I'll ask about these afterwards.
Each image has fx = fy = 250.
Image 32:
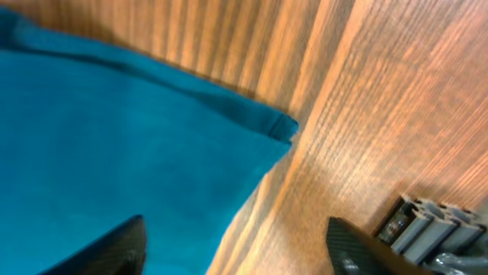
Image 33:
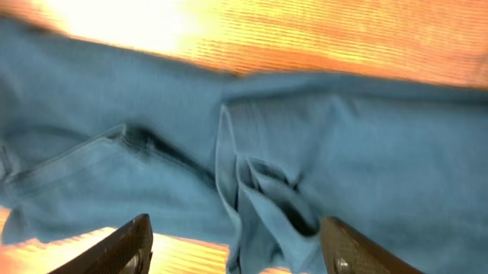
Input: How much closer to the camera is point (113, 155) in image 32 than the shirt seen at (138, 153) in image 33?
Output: 0.065 m.
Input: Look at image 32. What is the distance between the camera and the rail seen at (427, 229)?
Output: 0.161 m.
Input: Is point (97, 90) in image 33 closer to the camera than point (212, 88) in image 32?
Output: No.
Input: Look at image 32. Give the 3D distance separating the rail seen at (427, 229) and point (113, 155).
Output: 0.209 m.
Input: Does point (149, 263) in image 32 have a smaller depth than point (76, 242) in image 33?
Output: Yes.
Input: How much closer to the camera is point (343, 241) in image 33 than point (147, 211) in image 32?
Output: 0.100 m.
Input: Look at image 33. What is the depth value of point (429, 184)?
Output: 0.201 m.
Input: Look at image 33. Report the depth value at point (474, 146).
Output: 0.186 m.
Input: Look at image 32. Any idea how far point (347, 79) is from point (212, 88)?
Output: 0.072 m.
